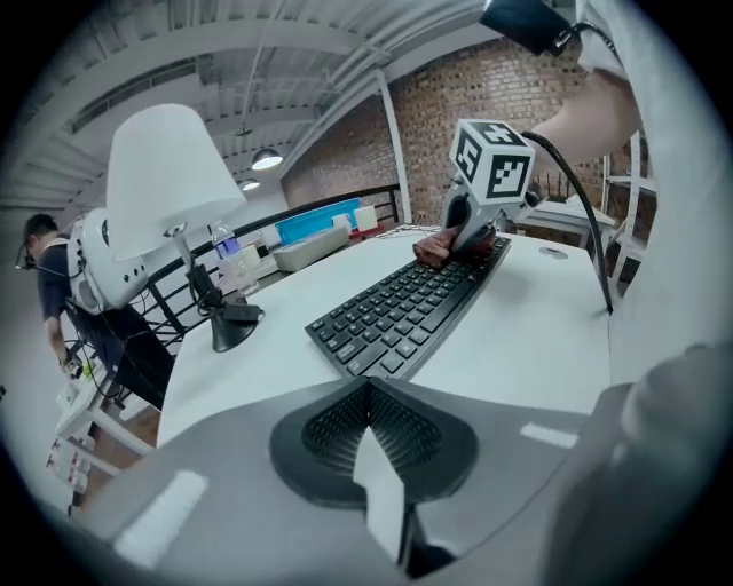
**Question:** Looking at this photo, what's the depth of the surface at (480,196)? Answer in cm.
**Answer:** 15.8 cm.

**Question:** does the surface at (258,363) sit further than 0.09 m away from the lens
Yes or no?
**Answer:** Yes.

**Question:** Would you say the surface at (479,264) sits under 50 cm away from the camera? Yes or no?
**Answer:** Yes.

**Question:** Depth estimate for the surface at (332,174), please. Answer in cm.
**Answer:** 308.5 cm.

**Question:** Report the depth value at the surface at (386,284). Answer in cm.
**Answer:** 25.2 cm.

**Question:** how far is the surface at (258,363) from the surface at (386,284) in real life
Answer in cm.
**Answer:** 20.7 cm.

